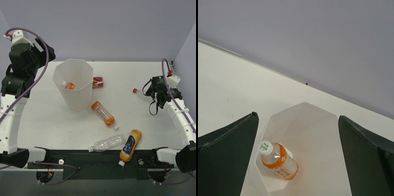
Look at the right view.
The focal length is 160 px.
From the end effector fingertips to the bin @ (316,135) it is 29.6 cm.
